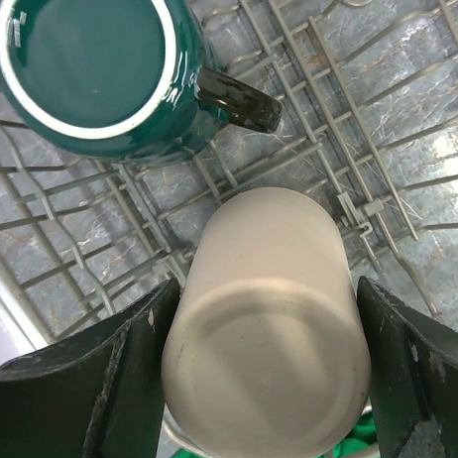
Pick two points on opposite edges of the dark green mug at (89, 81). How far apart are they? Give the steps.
Actual size ≈ 9.3 cm
Edges: (0, 81), (238, 81)
Size in the image = 238 - 0 = 238 px
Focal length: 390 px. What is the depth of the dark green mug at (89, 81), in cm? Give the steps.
Distance from the camera = focal length * actual size / size in the image = 390 * 9.3 / 238 = 15.2 cm
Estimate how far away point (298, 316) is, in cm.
10.2
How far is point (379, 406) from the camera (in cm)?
11.4
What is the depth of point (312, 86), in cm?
23.5
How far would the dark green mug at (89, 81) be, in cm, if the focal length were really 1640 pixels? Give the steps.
Distance from the camera = focal length * actual size / size in the image = 1640 * 9.3 / 238 = 64.1 cm
